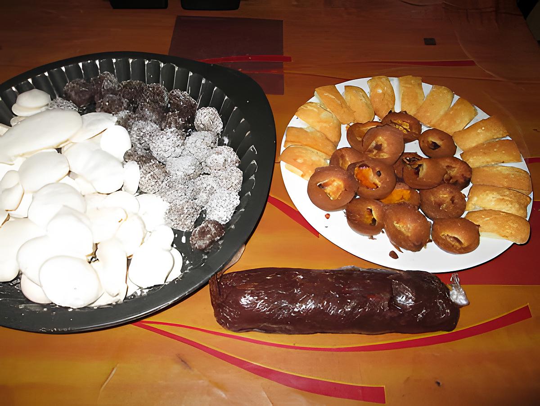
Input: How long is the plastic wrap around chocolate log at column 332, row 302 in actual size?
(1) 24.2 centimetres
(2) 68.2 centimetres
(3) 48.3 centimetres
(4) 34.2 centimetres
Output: 1
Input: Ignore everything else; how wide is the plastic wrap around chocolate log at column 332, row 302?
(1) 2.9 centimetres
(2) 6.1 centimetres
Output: 2
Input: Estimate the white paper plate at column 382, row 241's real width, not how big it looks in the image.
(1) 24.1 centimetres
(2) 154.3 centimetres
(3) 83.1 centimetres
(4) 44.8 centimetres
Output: 1
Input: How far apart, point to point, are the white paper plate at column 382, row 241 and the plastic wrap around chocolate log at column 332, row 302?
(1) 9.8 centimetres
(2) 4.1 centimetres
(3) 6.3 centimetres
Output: 1
